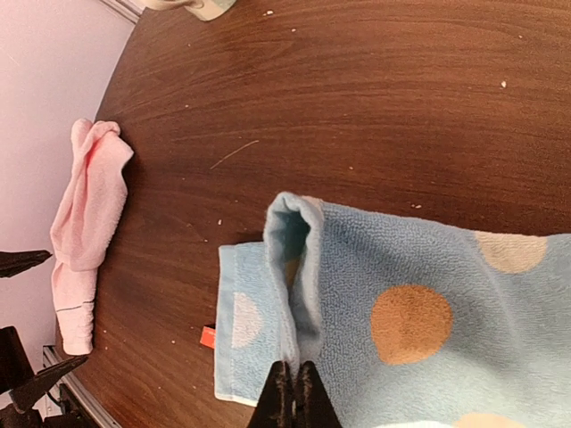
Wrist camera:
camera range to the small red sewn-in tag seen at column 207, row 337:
0.233 metres.
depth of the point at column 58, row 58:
0.403 metres.
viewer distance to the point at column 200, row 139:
0.291 metres.
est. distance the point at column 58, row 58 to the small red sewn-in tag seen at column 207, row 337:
0.566 metres.
